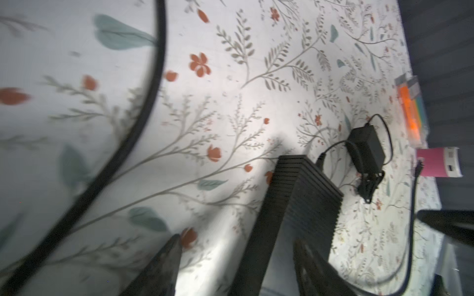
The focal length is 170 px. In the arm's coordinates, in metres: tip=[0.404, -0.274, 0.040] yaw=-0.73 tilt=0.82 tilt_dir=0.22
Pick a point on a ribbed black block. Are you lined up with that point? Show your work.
Ribbed black block: at (302, 201)
Spot straight below the gripper: (216, 232)
Offset right in the picture ≈ 0.056 m
Offset up in the picture ≈ 0.018 m
Picture right, in the arm's axes = (cos(yaw), sin(yaw)) = (cos(-0.73), sin(-0.73)) = (0.745, -0.667)
Picture up, in the arm's axes = (-sin(yaw), cos(yaw)) = (0.667, 0.745)
Move = offset right * picture right + offset up * picture up = 0.056 * (0.745, -0.667) + 0.018 * (0.667, 0.745) = (0.054, -0.024) m
Goal = tip + move = (0.404, -0.274) + (0.054, -0.024) = (0.458, -0.298) m
Distance to move = sqrt(0.054^2 + (-0.024)^2) = 0.059 m
Lined up (within 0.02 m)? 0.059 >= 0.02, so no
